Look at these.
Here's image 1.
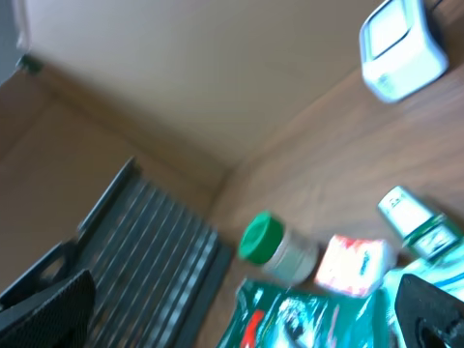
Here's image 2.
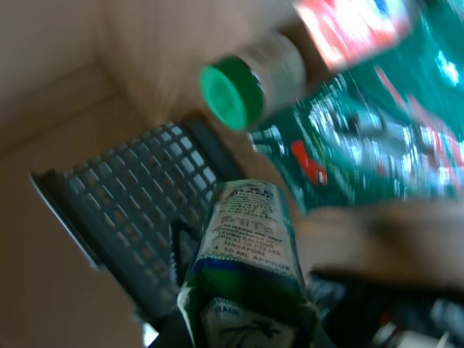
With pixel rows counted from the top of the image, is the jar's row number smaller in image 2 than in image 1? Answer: Yes
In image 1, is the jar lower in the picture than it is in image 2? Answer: Yes
